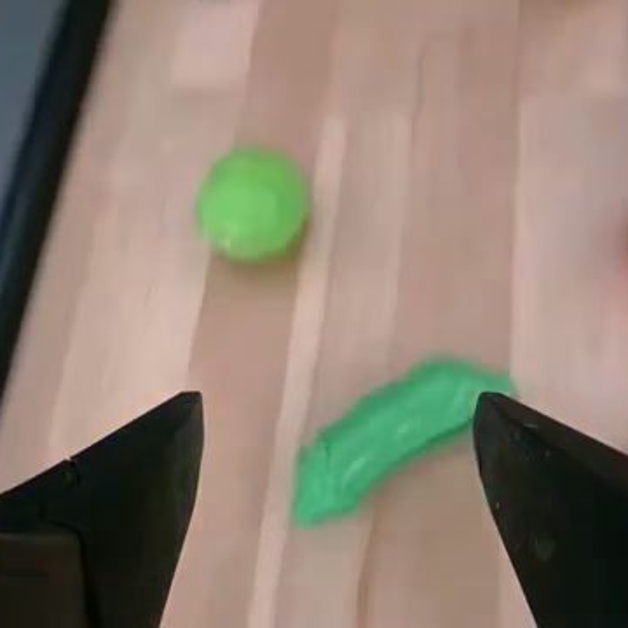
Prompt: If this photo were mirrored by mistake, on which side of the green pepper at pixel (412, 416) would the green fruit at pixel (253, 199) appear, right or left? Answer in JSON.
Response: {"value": "right"}

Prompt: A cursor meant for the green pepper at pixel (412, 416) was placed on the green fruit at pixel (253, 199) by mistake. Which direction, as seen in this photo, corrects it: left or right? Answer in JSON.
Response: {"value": "right"}

